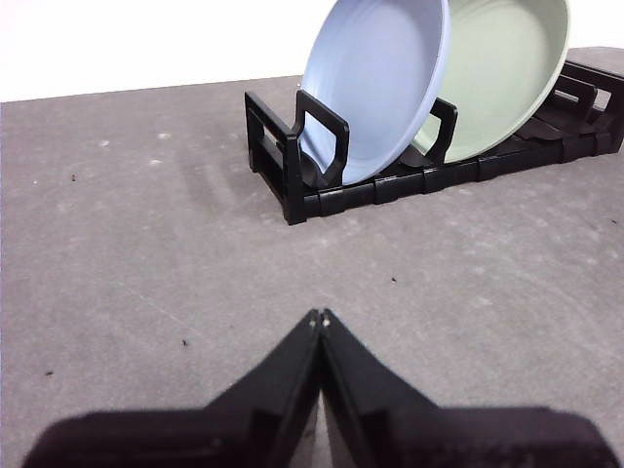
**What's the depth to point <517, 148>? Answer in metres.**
0.454 metres

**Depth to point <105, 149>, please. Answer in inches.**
19.1 inches

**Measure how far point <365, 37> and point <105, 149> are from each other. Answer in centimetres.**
29.9 centimetres

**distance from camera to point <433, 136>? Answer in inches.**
17.1 inches

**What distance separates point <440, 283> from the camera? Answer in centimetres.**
31.5 centimetres

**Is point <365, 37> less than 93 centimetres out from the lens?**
Yes

